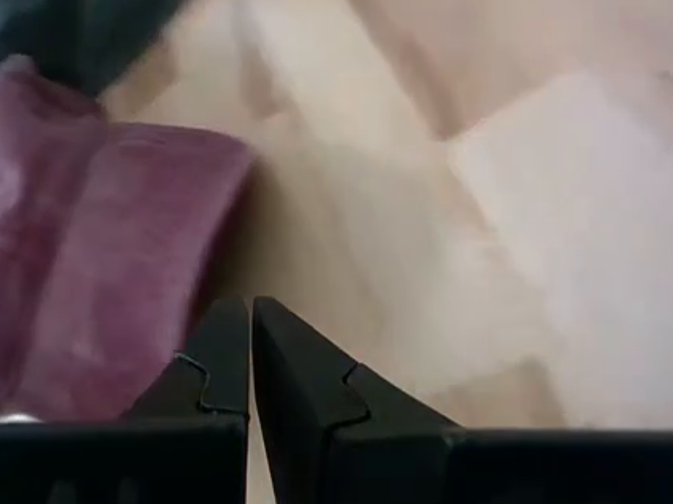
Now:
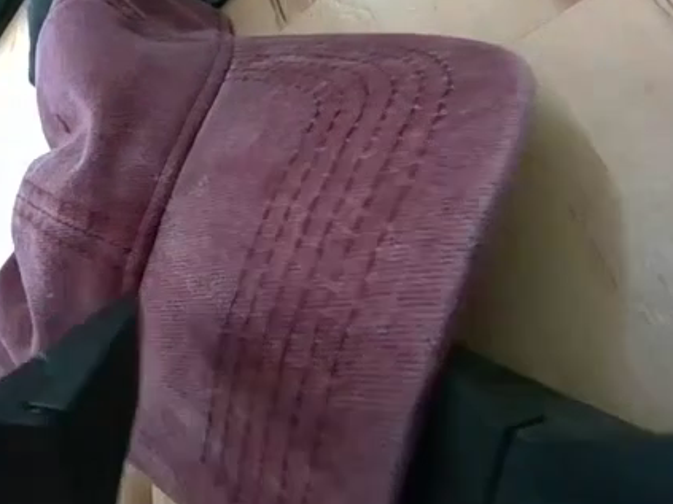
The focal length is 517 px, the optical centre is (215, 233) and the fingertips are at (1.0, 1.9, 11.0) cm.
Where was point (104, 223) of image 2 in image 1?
[25, 240]
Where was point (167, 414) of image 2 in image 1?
[65, 351]
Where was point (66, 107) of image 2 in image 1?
out of view
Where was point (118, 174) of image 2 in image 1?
[35, 211]
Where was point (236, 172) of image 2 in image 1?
[106, 209]
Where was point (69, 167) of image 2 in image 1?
[1, 207]
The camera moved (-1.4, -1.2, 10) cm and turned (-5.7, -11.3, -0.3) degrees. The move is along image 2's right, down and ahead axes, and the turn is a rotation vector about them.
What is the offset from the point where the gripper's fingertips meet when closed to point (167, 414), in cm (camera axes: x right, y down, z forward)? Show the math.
Same point in image 1: (65, 351)
Lens distortion: small
Corrected for the turn = (65, 351) rotated by (5.7, 11.3, 0.3) degrees = (172, 294)
Shift in y = 294 - 414 = -120 px
Pixels from centre = 294 - 233 = 61 px
Depth = (focal length * move down - pixels from centre * move ahead) / shift = (517 * (-1.2) - 61 * 10) / (-120) = (-620.4 - 610) / (-120) = -1230.4 / (-120) = 10.3 cm
Right of the camera = (x - centre x) * depth / focal length = (167 - 215) * 10.3 / 517 = -1.0 cm
Down from the camera = (y - centre y) * depth / focal length = (414 - 233) * 10.3 / 517 = 3.6 cm
From the fingertips = (right, down, depth) - fingertips = (-1.0, 3.6, 10.3) - (1.0, 1.9, 11.0) = (-2.0, 1.7, -0.7) cm
Would closing now pinch that exact spot? maybe
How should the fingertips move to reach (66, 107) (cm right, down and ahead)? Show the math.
Same point in image 1: out of view, so can't triangulate
Depth by eye ~ 15.4 cm
Right of the camera = (x - centre x) * depth / focal length = (66 - 215) * 15.4 / 517 = -4.4 cm
Down from the camera = (y - centre y) * depth / focal length = (107 - 233) * 15.4 / 517 = -3.8 cm
From the fingertips = (right, down, depth) - fingertips = (-4.4, -3.8, 15.4) - (1.0, 1.9, 11.0) = (-5.4, -5.7, 4.4) cm
Would closing now pinch that exact spot? no
